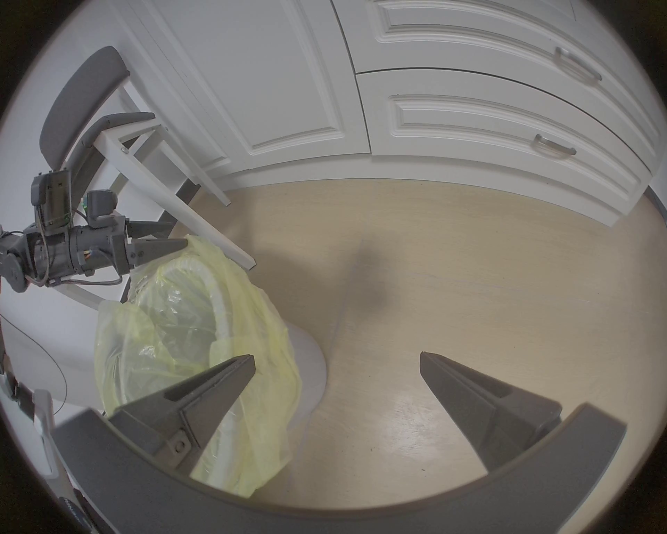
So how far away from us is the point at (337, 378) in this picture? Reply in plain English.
Approximately 11.1 inches.
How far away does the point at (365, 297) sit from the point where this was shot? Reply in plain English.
Around 13.0 inches.
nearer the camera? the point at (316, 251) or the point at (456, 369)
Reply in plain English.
I'd say the point at (456, 369).
